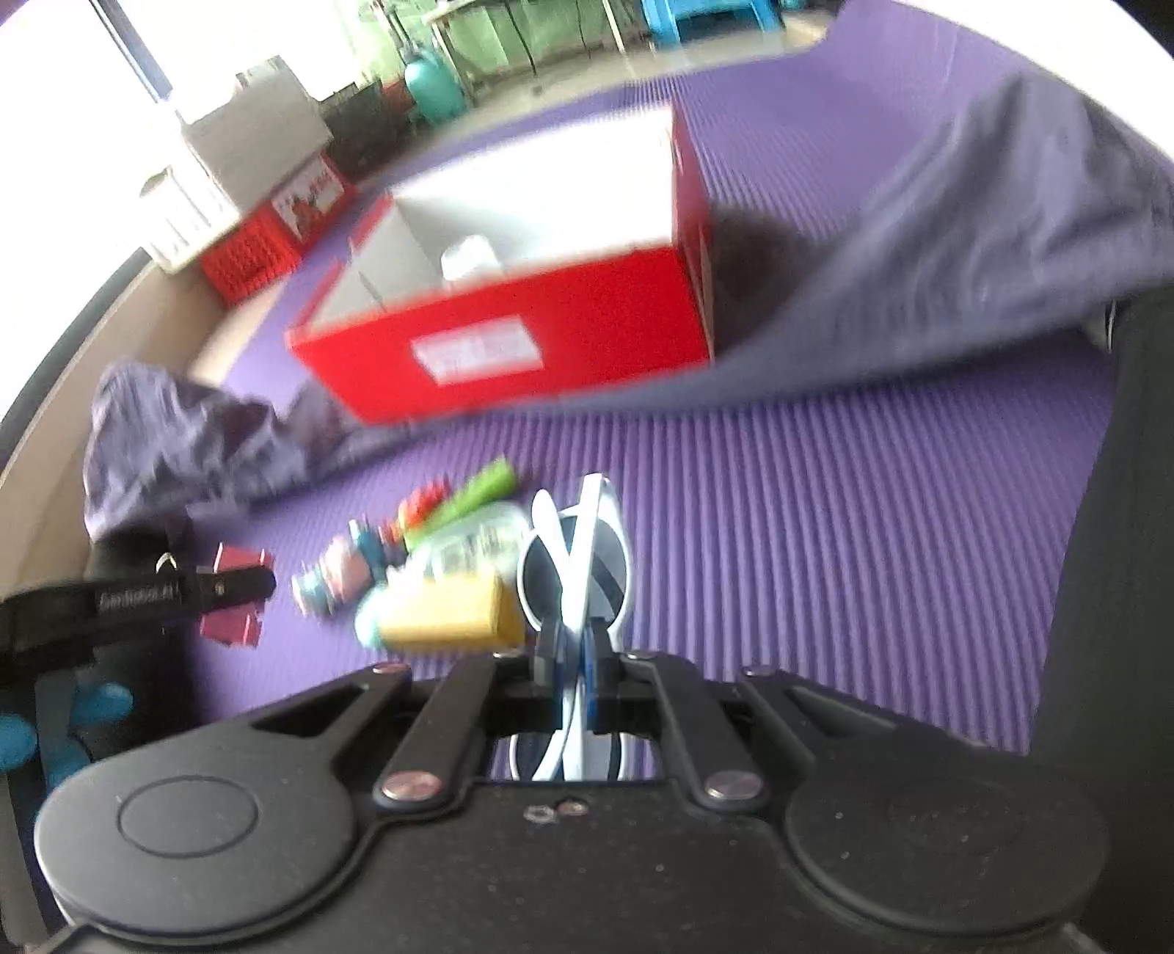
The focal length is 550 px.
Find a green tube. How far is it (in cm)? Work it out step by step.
Position in the image: (495, 481)
Opposite edges: (407, 547), (513, 469)
Size in pixels = sqrt((513 - 407)**2 + (547 - 469)**2) = 132 px
Actual size ~ 8.0 cm
Distance = focal length * actual size / size in pixels = 550 * 8.0 / 132 = 33.3 cm
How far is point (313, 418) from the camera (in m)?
0.435
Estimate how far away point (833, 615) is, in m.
0.227
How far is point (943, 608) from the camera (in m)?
0.206
